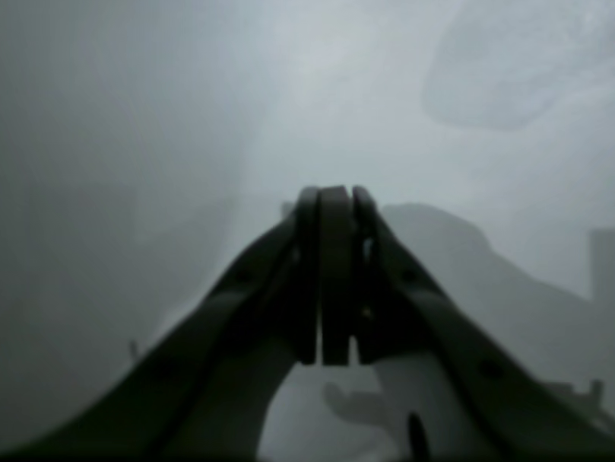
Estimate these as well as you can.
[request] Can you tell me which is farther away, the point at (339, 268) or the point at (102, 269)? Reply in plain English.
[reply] The point at (102, 269), by depth.
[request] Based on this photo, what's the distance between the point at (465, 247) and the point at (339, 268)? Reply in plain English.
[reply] The distance is about 2.3 in.
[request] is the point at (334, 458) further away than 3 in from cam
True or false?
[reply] true
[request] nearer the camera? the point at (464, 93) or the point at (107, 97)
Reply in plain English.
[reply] The point at (464, 93), by the look of it.
